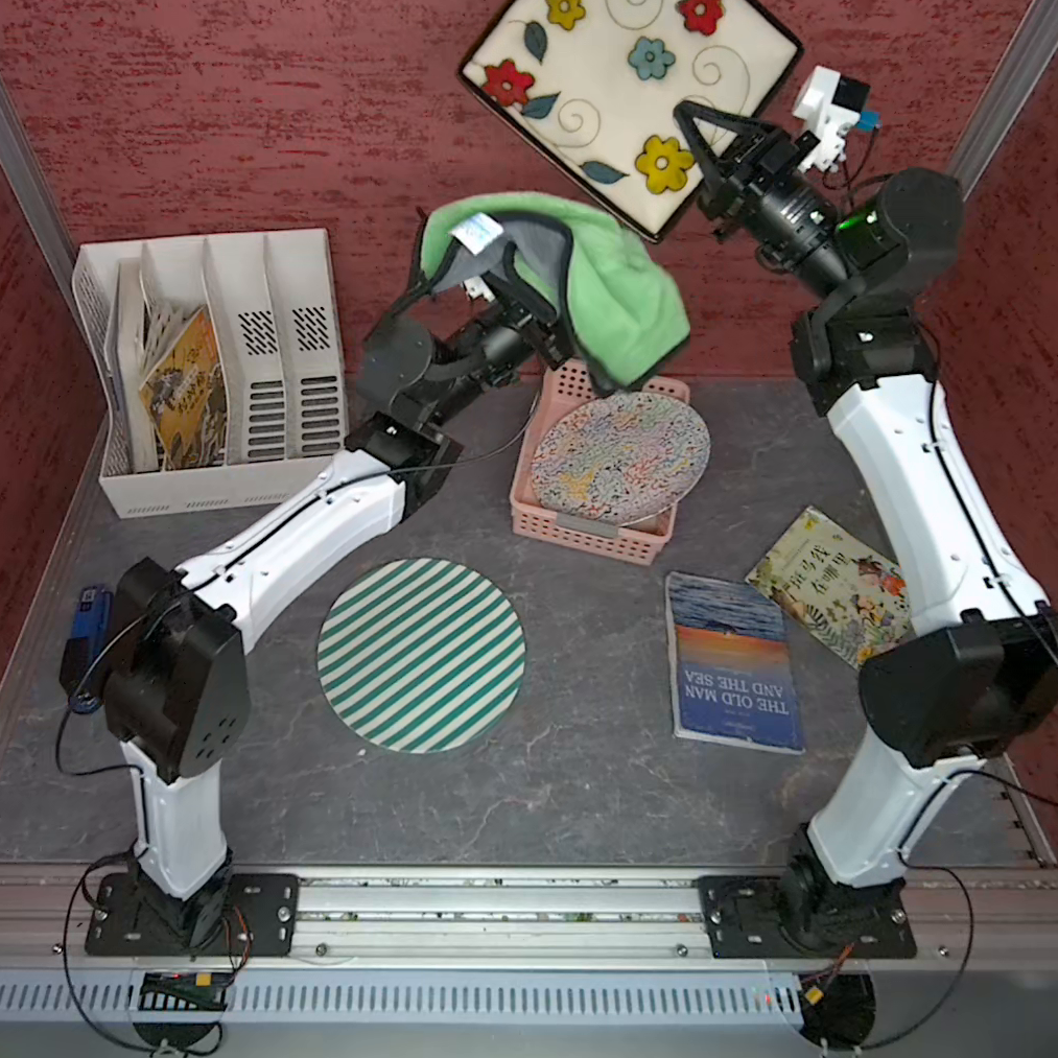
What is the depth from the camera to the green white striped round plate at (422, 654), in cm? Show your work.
Edges: (351, 725), (493, 583)
Real size ≈ 24.9 cm
Size in the image = √((493 - 351)² + (725 - 583)²) = 201 px
Focal length ≈ 760 px
Distance = focal length · real size / size in the image = 760 · 24.9 / 201 = 94.1 cm
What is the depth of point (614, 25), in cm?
60.7
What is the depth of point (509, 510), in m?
0.999
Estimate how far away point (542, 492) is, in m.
1.078
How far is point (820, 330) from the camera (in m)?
0.570
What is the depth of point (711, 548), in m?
1.037
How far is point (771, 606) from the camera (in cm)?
96.8
